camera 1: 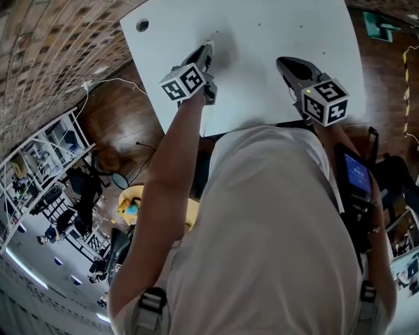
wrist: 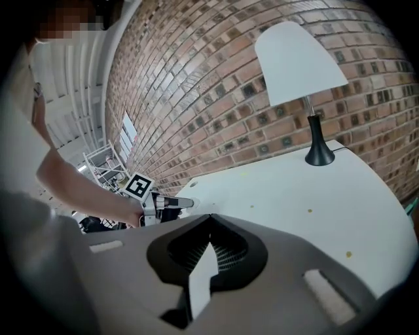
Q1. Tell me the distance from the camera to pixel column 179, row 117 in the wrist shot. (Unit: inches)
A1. I'd estimate 20.3 inches.

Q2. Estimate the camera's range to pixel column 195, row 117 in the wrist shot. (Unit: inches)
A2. Its depth is about 18.5 inches.

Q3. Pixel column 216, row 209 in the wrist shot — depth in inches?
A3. 11.8 inches, roughly.

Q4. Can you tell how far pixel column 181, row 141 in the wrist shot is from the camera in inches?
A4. Maybe 23.5 inches.

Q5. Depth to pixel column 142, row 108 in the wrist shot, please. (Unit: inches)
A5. The camera is 24.4 inches from pixel column 142, row 108 in the wrist shot.

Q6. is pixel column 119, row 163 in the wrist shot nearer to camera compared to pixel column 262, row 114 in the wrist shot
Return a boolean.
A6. False

